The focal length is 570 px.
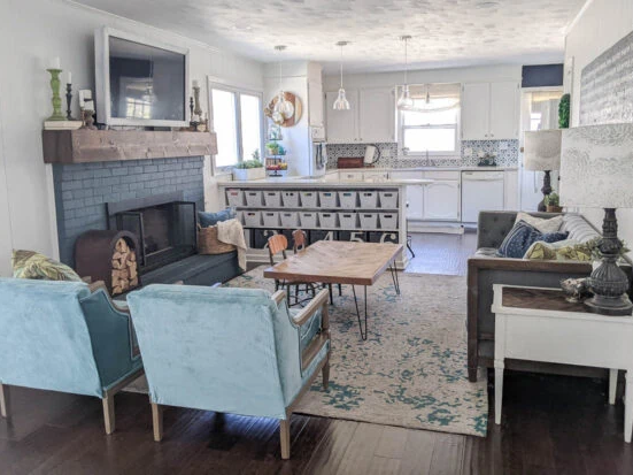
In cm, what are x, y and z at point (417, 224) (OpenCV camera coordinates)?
(165, -21, 931)

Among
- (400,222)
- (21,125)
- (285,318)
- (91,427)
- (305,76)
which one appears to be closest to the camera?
(285,318)

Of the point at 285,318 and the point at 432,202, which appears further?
the point at 432,202

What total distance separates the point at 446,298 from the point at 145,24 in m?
3.81

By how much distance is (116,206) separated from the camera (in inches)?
196

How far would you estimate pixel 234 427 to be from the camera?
2.94 m

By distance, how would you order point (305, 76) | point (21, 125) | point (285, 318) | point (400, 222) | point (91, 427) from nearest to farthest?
point (285, 318) → point (91, 427) → point (21, 125) → point (400, 222) → point (305, 76)

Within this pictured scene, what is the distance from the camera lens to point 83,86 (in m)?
4.71

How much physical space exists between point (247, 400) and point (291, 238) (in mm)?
4253

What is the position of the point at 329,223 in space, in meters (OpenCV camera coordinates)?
(0.15, -0.16, 6.56)

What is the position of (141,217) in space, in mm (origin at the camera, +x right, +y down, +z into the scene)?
(-1546, -173, 5076)

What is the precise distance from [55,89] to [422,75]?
21.1 ft

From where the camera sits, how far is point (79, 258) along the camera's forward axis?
448 cm

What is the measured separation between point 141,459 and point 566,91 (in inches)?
225

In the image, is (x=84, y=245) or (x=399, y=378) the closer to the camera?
(x=399, y=378)

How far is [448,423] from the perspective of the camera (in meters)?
2.89

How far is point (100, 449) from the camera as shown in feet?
9.05

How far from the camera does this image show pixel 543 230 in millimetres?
4349

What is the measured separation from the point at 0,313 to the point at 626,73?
3606 mm

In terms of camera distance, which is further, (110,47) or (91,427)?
(110,47)

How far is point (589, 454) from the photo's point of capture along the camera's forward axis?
258 centimetres

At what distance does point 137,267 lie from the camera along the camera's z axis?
4739 millimetres

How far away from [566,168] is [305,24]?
3.65 m
